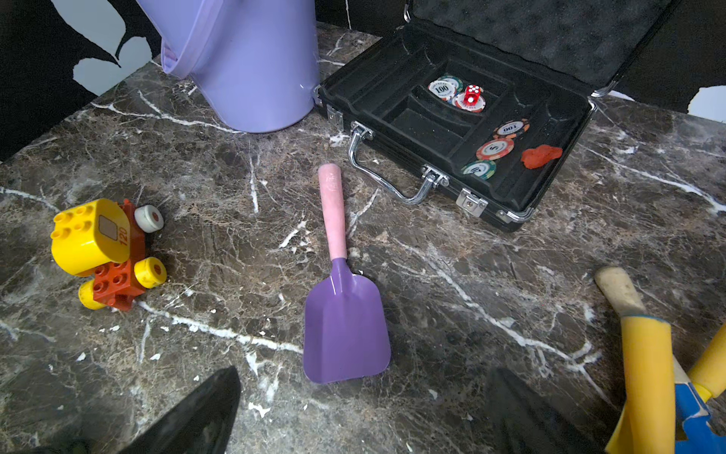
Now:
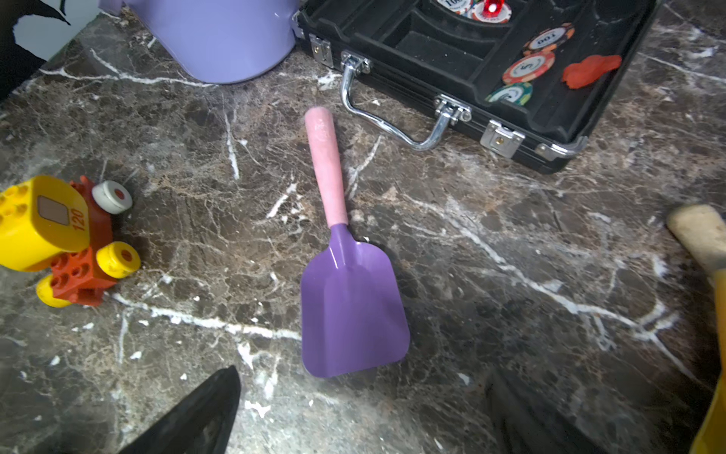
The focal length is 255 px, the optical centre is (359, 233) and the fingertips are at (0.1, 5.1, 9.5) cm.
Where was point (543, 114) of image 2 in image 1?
[506, 186]
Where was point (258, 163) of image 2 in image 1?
[275, 201]
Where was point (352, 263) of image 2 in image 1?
[348, 291]
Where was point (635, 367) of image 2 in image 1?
[567, 393]
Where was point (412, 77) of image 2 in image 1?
[405, 148]
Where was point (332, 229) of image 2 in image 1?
[333, 261]
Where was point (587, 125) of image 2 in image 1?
[534, 199]
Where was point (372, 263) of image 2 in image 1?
[364, 292]
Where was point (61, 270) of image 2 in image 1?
[102, 277]
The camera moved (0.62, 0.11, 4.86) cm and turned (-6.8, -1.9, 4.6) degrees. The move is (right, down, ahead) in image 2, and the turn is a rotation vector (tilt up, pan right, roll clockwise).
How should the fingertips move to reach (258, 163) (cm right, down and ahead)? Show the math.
Same point in image 1: (275, 201)
Lens distortion: small
With the camera's turn undone = (275, 201) rotated by (6.8, 1.9, -4.6) degrees = (279, 177)
Parallax in x = 279 - 258 = 21 px
Pixels from centre = 279 - 359 = -80 px
Depth = (focal length * move right - pixels from centre * move ahead) / parallax = (255 * 0.62 - (-80) * 4.86) / 21 = (158.1 - (-388.8)) / 21 = 546.9 / 21 = 26.0 cm
Right of the camera ~ -10.4 cm
Down from the camera ~ -6.6 cm
Offset = (right, down, depth) - fingertips = (-10.4, -6.6, 26.0) - (0.1, 5.1, 9.5) = (-10.5, -11.7, 16.5) cm
Is that point where the fingertips would close? no
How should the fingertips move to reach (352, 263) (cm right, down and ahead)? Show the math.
Same point in image 1: (348, 291)
Lens distortion: small
With the camera's turn undone = (348, 291) rotated by (6.8, 1.9, -4.6) degrees = (360, 260)
Parallax in x = 360 - 352 = 8 px, too small to triangulate
Estimated depth ~ 20.2 cm
Right of the camera ~ -0.6 cm
Down from the camera ~ 2.2 cm
Offset = (right, down, depth) - fingertips = (-0.6, 2.2, 20.2) - (0.1, 5.1, 9.5) = (-0.7, -2.9, 10.7) cm
Is that point where the fingertips would close? no
